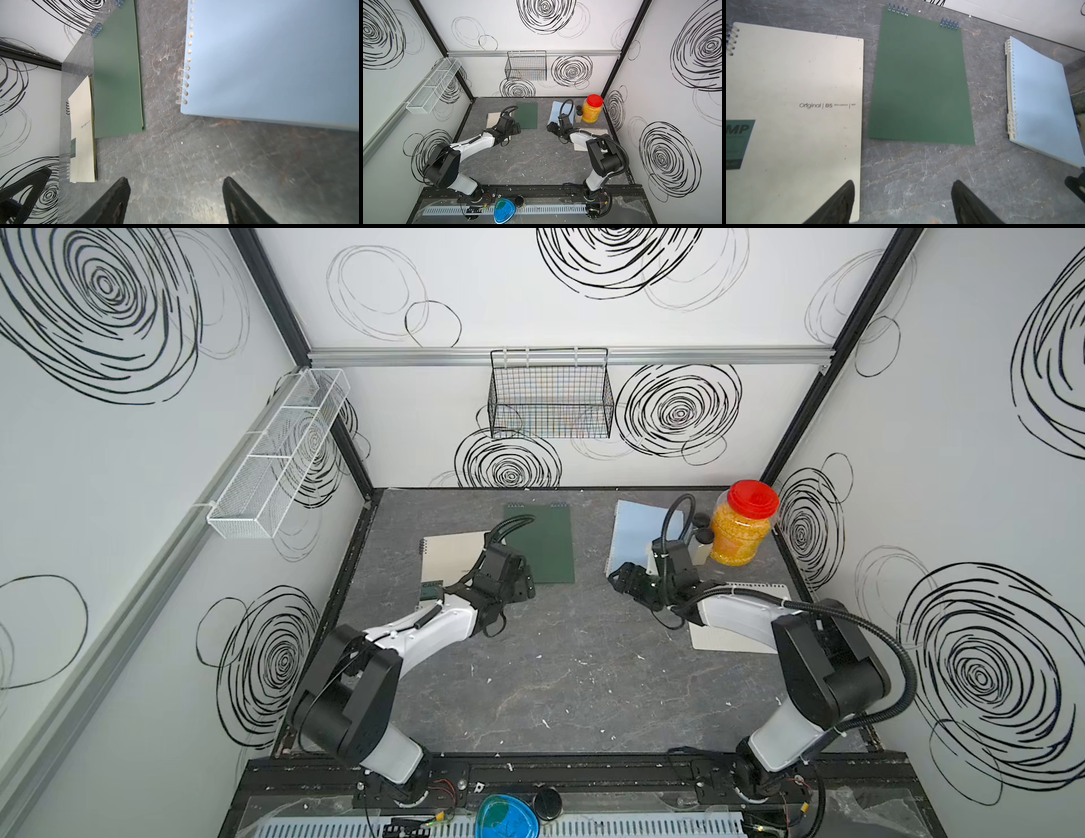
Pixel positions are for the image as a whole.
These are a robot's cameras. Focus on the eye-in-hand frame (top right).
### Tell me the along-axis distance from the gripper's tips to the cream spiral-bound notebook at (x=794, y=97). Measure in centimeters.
10.7 centimeters

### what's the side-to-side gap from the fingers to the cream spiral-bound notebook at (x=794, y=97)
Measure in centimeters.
15.7 centimeters to the left

